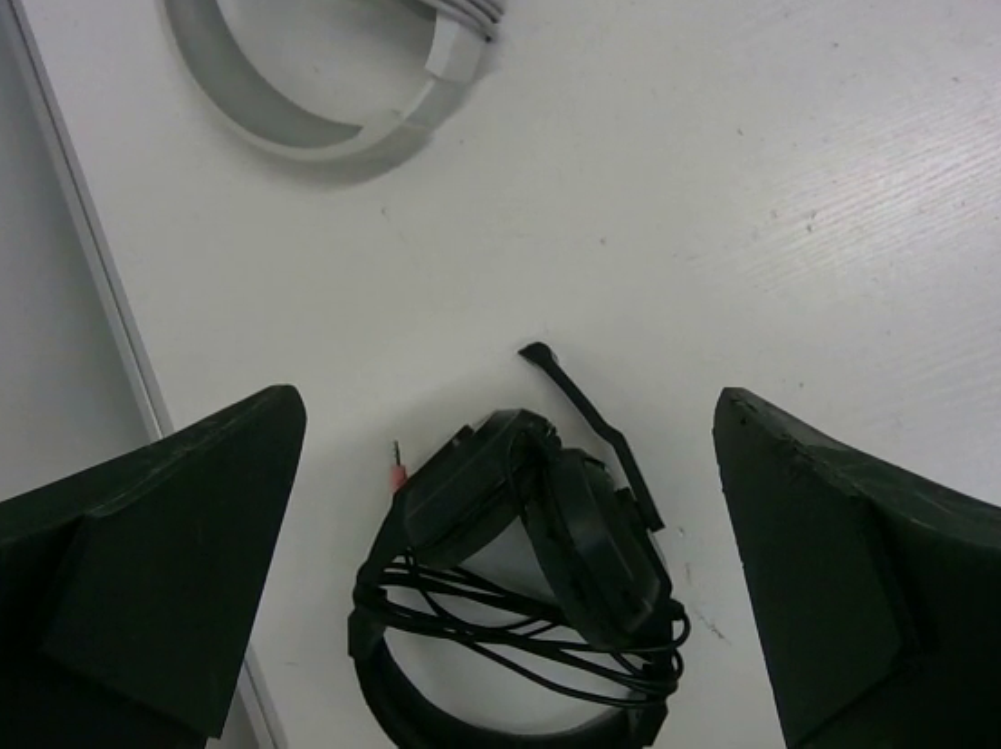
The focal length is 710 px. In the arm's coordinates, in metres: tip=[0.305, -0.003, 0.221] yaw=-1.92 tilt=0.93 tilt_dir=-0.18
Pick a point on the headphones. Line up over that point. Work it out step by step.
Headphones: at (509, 469)
Going straight down, the gripper lands at: (618, 367)
Error right in the image ~ -0.041 m
Error up in the image ~ -0.043 m
Image right, in the arm's axes = (cos(yaw), sin(yaw)) = (cos(-1.92), sin(-1.92)) = (-0.342, -0.940)
Image up, in the arm's axes = (-sin(yaw), cos(yaw)) = (0.940, -0.342)
Move = error right * image right + error up * image up = -0.041 * (-0.342, -0.940) + (-0.043) * (0.940, -0.342) = (-0.026, 0.053) m
Target = tip + move = (0.305, -0.003) + (-0.026, 0.053) = (0.279, 0.050) m
Distance to move = sqrt((-0.026)**2 + 0.053**2) = 0.059 m
Lined up to begin with (within 0.02 m)? 0.059 >= 0.02, so no
